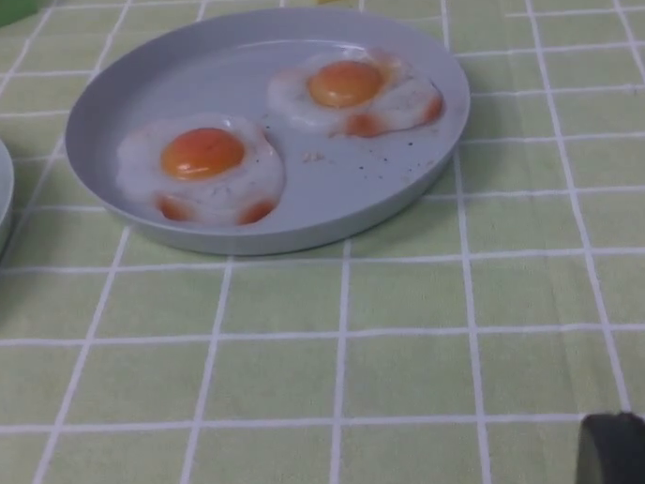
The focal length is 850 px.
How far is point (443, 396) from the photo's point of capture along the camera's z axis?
286 millimetres

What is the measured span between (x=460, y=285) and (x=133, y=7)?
1.018ft

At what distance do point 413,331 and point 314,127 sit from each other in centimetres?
13.7

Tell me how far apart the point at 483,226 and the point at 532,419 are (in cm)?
9.9

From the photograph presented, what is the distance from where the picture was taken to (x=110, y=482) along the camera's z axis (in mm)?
274

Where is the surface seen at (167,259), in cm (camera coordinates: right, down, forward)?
(-6.4, 0.7, 35.4)

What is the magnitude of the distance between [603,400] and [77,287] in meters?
0.206

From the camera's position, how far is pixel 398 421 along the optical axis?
280 millimetres

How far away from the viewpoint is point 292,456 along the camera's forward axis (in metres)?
0.274

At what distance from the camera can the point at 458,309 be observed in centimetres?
31.5

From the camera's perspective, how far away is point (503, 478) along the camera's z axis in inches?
10.21

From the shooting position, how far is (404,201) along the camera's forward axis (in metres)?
0.352

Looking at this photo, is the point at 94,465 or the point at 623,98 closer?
the point at 94,465

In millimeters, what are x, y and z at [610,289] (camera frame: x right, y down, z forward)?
(108, 18, 315)

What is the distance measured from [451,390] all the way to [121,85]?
245 millimetres

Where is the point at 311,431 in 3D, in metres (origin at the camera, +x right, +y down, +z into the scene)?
(-0.004, 0.063, 0.281)

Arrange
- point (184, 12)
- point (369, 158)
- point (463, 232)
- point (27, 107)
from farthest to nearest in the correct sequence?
point (184, 12), point (27, 107), point (369, 158), point (463, 232)

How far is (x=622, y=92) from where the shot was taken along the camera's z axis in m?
0.414

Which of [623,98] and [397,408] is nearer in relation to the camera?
[397,408]

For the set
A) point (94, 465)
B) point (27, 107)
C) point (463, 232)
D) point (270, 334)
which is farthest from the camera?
point (27, 107)

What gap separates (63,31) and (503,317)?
1.103ft

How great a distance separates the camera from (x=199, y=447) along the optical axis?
280 mm
